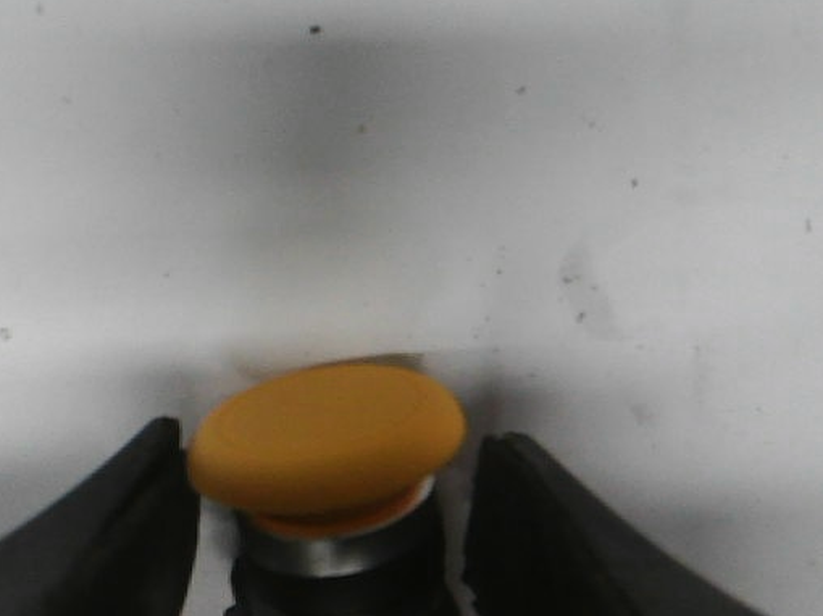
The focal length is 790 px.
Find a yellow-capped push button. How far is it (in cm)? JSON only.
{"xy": [323, 450], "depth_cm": 9.9}
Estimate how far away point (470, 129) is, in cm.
12.2
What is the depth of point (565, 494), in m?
0.098
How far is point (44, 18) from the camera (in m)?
0.115
